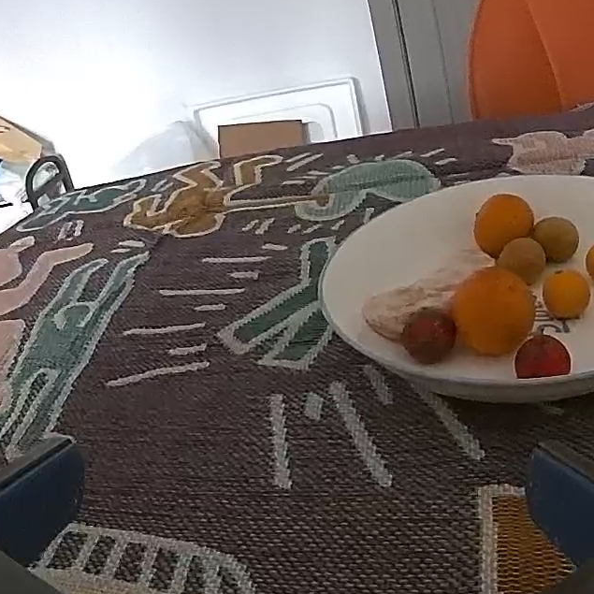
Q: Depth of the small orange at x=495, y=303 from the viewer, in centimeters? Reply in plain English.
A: The distance from the camera to the small orange at x=495, y=303 is 31.2 cm.
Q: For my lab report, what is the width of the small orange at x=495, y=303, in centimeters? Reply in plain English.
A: A grasp on the small orange at x=495, y=303 requires a jaw opening of about 3.8 cm.
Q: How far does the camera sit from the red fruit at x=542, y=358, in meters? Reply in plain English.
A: Relative to the camera, the red fruit at x=542, y=358 sits at a depth of 0.290 m.
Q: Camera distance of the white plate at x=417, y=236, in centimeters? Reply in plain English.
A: The range from the camera to the white plate at x=417, y=236 is 40.9 cm.
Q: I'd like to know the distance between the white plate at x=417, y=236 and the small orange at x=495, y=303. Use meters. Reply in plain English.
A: Measured in 3D, the distance from the white plate at x=417, y=236 to the small orange at x=495, y=303 is 0.106 m.
